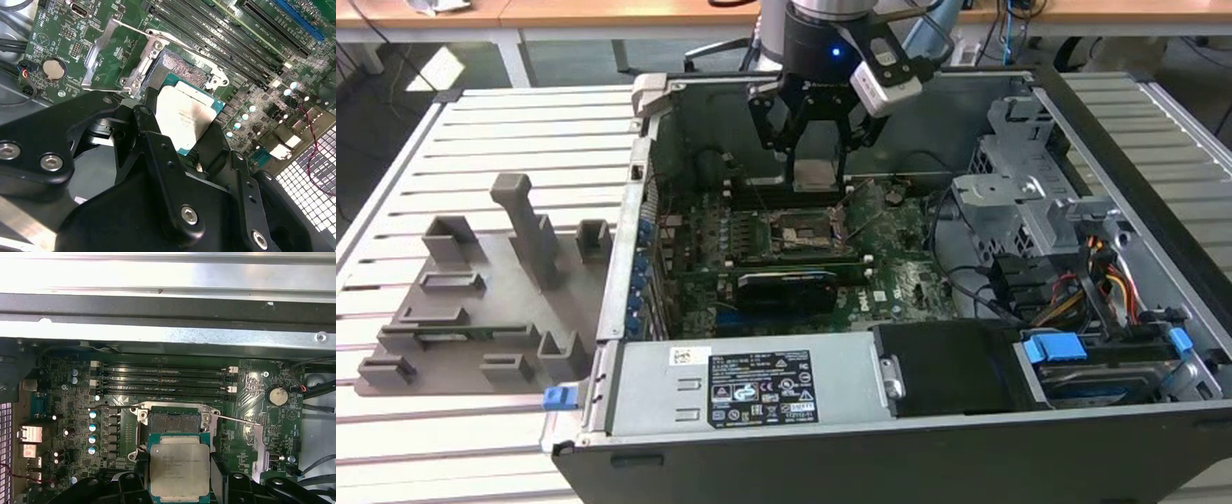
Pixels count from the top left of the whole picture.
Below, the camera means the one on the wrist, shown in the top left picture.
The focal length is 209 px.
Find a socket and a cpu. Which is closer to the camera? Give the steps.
Socket: pixel (178, 69), depth ≈ 21.7 cm
Cpu: pixel (185, 117), depth ≈ 15.0 cm
Compare the depths: 15.0 < 21.7
Closer: cpu
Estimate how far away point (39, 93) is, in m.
0.226
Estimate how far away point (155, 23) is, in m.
0.197
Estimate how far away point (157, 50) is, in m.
0.203
